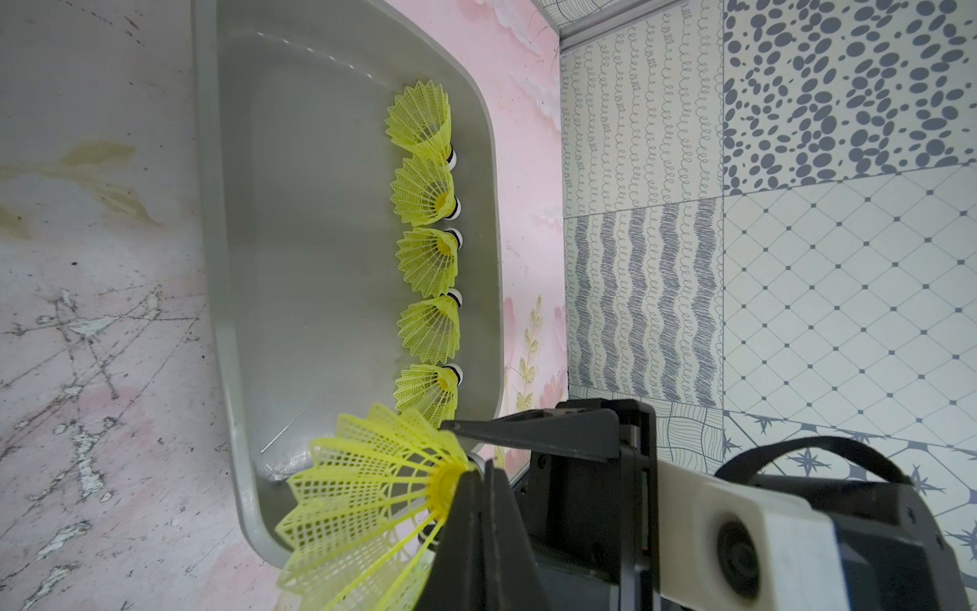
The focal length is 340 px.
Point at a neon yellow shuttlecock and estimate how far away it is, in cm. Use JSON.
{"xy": [429, 247], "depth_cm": 34.0}
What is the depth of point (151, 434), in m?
0.193
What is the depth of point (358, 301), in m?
0.299
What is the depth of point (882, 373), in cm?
49.6
